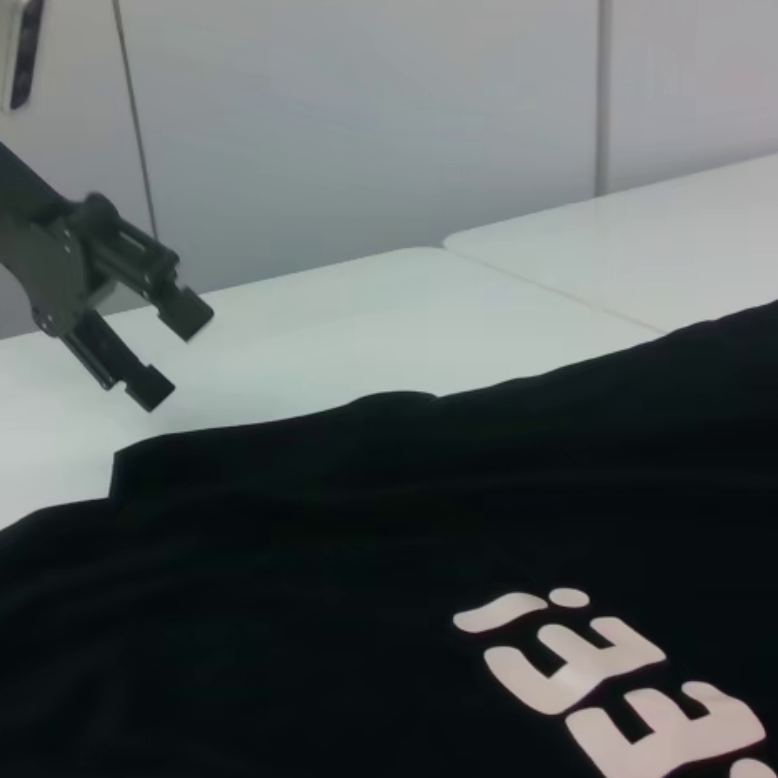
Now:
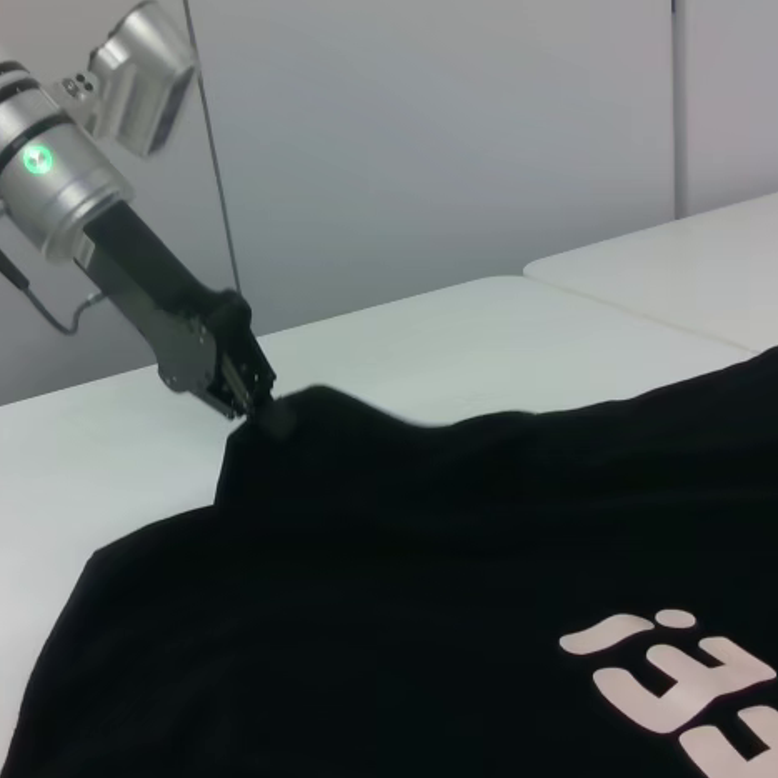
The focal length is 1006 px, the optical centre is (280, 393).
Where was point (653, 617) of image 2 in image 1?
[547, 595]
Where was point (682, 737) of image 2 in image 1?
[569, 719]
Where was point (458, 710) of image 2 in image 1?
[348, 690]
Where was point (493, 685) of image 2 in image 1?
[385, 664]
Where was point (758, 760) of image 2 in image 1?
[642, 744]
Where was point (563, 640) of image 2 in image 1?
[457, 618]
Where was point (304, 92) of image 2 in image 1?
[225, 52]
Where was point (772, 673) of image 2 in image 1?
[661, 656]
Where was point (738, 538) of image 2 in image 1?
[635, 518]
